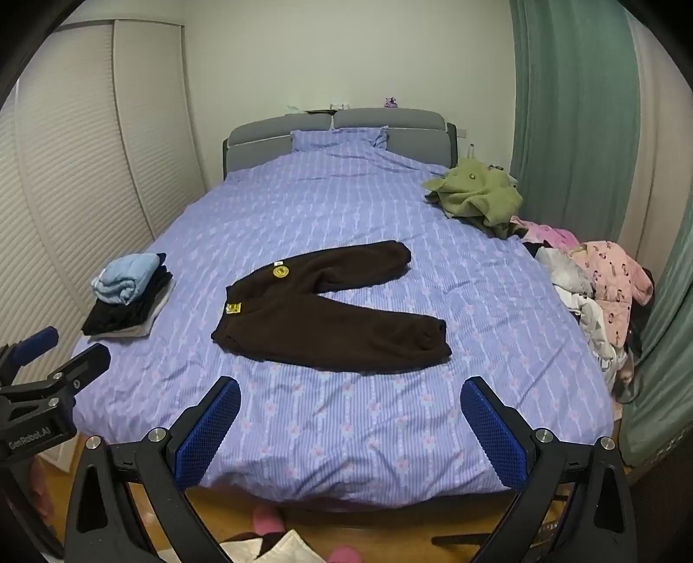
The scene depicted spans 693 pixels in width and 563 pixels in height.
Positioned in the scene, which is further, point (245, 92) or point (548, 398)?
point (245, 92)

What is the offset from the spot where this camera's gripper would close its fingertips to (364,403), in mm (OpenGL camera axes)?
(28, -160, -340)

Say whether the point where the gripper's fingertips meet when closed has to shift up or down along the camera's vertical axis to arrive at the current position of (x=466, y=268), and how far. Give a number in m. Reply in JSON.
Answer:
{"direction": "up", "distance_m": 0.121}

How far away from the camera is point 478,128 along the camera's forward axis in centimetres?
169.8

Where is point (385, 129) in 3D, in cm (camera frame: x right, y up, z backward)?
(25.5, 116.5, -158.6)

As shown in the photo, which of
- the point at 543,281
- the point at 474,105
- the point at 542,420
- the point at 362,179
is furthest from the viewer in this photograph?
the point at 474,105

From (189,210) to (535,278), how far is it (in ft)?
5.472

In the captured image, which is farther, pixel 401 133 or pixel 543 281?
pixel 401 133

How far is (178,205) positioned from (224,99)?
3.346 feet

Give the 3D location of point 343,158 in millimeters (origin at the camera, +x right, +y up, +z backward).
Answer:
(-34, 832, -1456)

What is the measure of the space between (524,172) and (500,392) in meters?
1.891

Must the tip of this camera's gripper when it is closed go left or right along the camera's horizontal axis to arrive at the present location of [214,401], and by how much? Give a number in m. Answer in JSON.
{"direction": "left", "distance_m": 0.057}

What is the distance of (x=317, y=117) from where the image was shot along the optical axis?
1.669m

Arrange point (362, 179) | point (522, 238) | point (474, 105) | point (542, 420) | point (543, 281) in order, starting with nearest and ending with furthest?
point (542, 420)
point (543, 281)
point (522, 238)
point (362, 179)
point (474, 105)

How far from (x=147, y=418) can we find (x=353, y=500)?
47.9 centimetres

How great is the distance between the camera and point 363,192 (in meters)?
1.188

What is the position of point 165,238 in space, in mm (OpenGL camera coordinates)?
(-873, 280, -1038)

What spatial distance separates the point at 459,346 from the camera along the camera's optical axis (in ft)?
1.766

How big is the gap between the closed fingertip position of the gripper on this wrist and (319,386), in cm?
39.2

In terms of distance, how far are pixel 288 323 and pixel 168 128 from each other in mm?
2145

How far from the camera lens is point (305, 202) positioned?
1.122 metres

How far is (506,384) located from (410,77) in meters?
2.170

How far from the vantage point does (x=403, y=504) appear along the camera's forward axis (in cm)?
37.2

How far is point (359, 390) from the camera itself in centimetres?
49.0

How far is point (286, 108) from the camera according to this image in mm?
1753

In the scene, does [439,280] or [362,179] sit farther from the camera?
[362,179]

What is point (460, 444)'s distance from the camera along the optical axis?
1.290 feet
